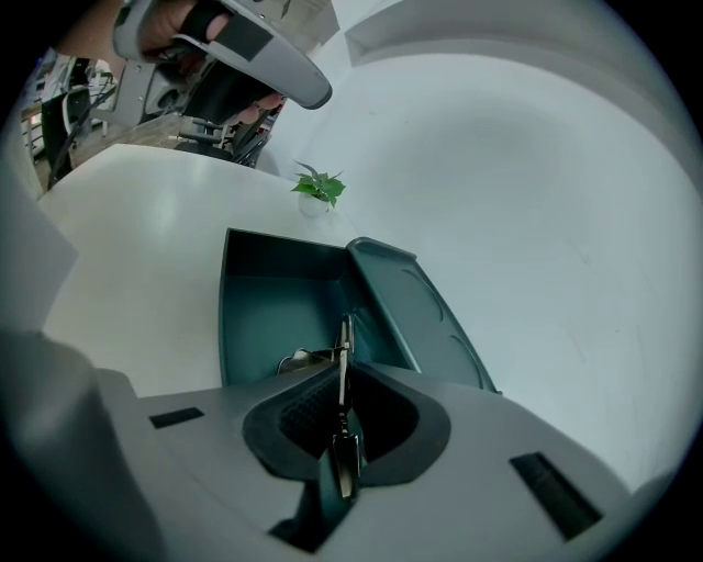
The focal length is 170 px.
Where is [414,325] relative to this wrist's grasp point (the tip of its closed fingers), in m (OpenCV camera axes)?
(0.072, -0.007, 0.049)

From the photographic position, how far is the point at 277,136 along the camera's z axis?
29.97 inches

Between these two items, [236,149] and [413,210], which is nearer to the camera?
[413,210]

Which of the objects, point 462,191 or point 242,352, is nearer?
point 242,352

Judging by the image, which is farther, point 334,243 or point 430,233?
point 334,243

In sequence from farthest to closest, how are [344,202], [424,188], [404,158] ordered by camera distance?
1. [344,202]
2. [404,158]
3. [424,188]

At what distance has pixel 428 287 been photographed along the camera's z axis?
23.5cm

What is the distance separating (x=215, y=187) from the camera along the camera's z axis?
21.8cm

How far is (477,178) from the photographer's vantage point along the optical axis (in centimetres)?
20.2

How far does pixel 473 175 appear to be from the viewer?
205 millimetres

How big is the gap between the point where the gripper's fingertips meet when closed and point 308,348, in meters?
0.055

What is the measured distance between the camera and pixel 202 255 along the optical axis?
0.144 meters

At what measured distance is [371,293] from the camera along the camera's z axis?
0.156 metres

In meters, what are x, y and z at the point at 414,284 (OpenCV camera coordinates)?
(0.088, 0.008, 0.213)

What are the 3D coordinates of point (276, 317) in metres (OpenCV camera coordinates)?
(-0.070, 0.037, 0.149)

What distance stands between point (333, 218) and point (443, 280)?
272mm

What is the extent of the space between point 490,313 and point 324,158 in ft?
2.434

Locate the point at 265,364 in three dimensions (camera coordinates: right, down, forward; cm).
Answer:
(-6.9, 7.1, 11.8)

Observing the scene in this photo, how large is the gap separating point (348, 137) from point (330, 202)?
1.270 ft

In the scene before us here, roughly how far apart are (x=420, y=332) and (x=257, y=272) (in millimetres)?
175

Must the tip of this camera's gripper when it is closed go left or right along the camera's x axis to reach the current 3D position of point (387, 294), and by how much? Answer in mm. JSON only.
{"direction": "right", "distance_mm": 45}

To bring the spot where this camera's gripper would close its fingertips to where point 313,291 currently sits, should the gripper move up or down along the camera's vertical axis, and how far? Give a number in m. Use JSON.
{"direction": "up", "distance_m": 0.038}

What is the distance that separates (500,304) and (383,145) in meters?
0.437

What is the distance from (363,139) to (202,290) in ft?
1.832

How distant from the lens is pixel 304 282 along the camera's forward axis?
7.62 inches

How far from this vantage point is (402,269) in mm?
220

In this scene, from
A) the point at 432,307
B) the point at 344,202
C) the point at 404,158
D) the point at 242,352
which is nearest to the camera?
the point at 242,352
